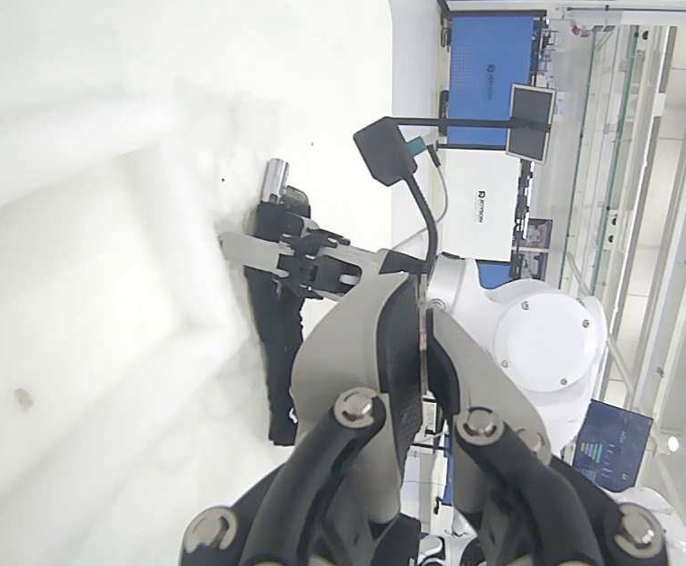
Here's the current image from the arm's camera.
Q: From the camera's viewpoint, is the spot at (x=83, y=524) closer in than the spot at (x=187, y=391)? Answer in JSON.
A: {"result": true}
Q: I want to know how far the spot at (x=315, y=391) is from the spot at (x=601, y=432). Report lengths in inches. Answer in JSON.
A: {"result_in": 230.5}
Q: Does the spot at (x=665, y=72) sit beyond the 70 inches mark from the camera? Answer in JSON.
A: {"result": true}
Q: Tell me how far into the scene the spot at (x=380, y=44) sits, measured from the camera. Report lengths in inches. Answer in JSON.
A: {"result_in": 27.9}
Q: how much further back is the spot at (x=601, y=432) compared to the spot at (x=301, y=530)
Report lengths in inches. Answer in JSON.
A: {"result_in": 182.8}
